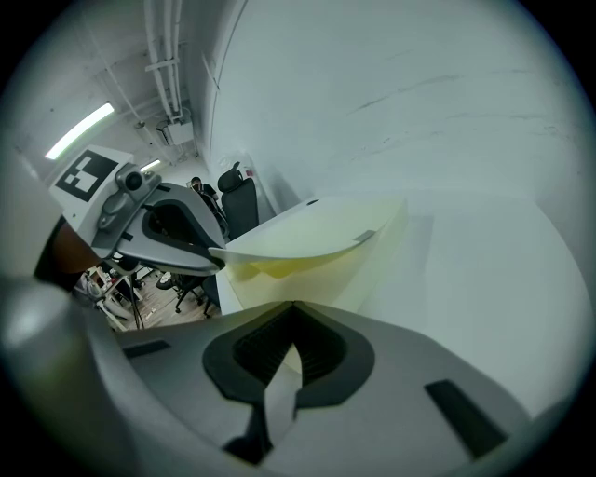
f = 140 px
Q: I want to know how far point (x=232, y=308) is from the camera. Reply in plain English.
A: From the lens, point (x=232, y=308) is about 23.2 centimetres away.
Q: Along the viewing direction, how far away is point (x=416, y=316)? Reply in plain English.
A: In this image, the depth of point (x=416, y=316) is roughly 11.5 centimetres.
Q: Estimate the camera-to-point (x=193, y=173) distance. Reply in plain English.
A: The range from the camera to point (x=193, y=173) is 394.0 centimetres.
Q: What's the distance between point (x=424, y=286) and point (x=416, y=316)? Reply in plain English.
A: The 3D distance between point (x=424, y=286) and point (x=416, y=316) comes to 4.4 centimetres.
